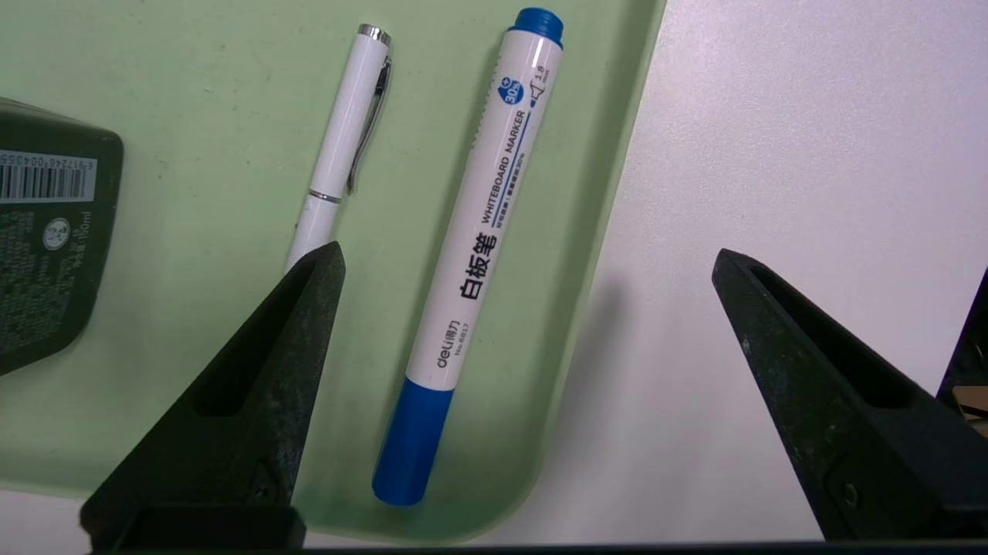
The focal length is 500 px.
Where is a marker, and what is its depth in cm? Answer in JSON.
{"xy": [485, 208], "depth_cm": 13.2}
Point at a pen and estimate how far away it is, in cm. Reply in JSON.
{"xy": [333, 139], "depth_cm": 13.4}
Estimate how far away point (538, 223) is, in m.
0.150
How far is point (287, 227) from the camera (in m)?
0.143
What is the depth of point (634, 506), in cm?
17.1
